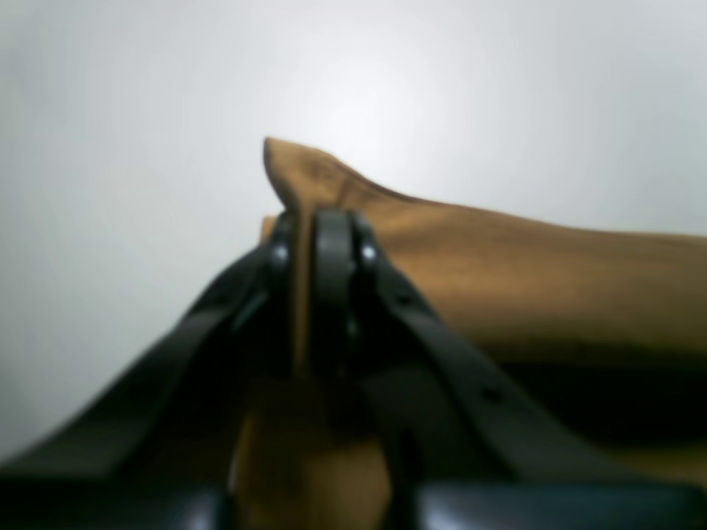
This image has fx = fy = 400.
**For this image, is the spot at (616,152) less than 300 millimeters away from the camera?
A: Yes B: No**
A

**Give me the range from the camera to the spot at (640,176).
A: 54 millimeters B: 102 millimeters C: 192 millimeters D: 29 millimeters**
C

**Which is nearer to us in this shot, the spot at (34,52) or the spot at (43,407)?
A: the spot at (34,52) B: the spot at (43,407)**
B

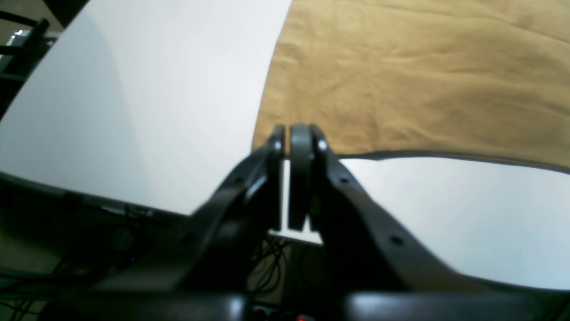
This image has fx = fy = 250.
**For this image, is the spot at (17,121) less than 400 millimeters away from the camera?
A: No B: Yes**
B

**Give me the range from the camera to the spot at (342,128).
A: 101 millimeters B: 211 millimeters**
B

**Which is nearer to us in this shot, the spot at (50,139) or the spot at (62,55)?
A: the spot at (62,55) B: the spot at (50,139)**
B

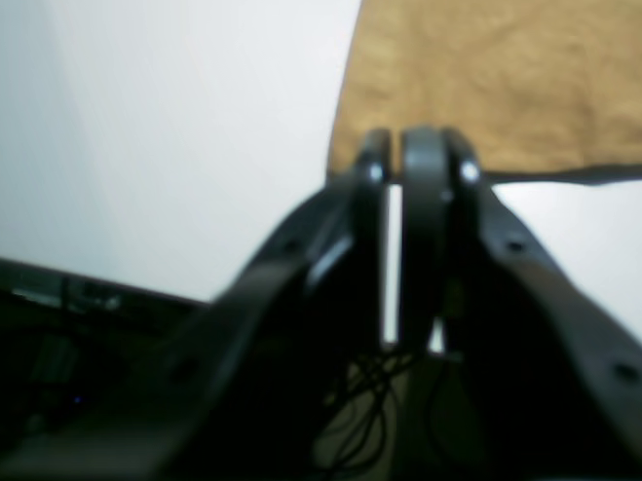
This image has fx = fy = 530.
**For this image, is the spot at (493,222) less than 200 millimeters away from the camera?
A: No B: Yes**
B

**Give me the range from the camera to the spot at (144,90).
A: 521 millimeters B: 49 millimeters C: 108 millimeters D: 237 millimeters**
D

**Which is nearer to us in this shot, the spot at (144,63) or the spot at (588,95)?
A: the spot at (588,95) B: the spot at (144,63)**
A

